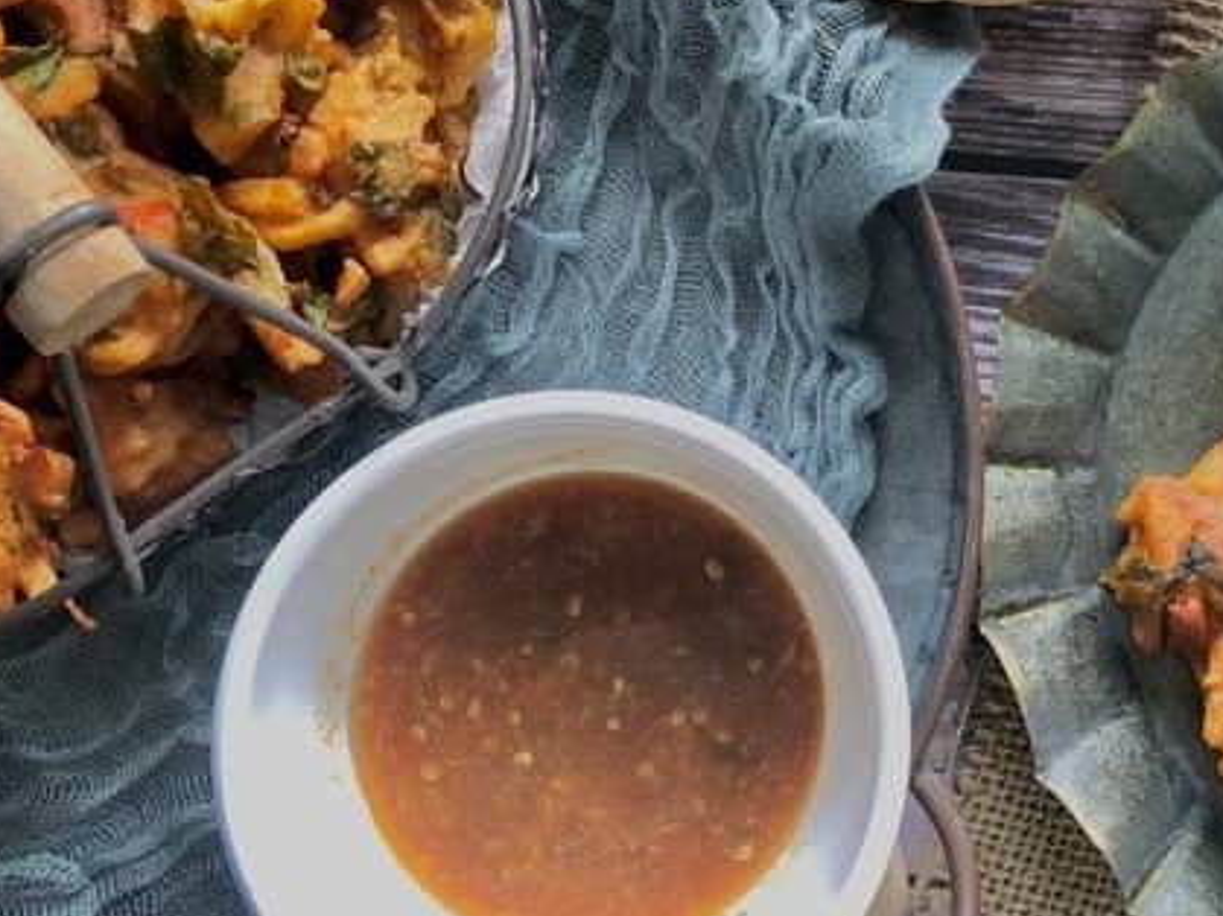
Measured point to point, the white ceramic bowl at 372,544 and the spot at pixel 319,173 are 3 in apart.
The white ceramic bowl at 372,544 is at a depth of 22 in.
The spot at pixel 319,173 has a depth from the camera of 21 in.
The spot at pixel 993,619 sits 23 in from the camera.
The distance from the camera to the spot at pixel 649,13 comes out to 24 in.
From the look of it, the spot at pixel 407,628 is 22 in from the camera.
